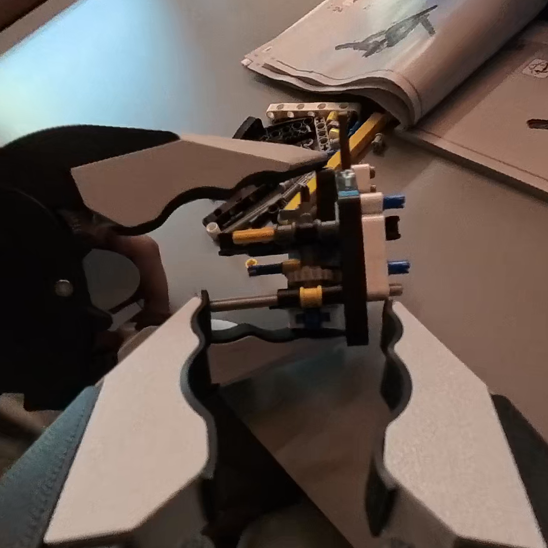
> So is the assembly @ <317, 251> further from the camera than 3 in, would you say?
yes
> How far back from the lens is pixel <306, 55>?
13.4 in
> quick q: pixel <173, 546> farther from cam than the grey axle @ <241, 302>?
no
